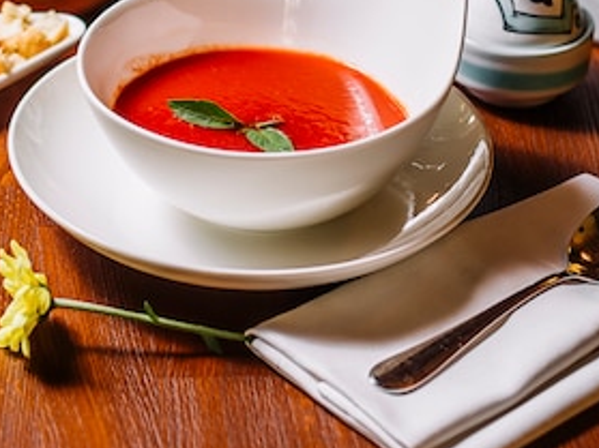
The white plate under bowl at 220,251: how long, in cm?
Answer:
I'd say 19.4 cm.
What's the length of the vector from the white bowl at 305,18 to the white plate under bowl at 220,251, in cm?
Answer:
Around 14.7 cm, point to point.
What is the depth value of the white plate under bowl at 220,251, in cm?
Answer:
It's roughly 114.3 cm from the lens.
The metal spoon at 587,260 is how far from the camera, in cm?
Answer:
That's 115.3 cm.
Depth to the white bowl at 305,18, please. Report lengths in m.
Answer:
Roughly 1.246 m from the viewpoint.
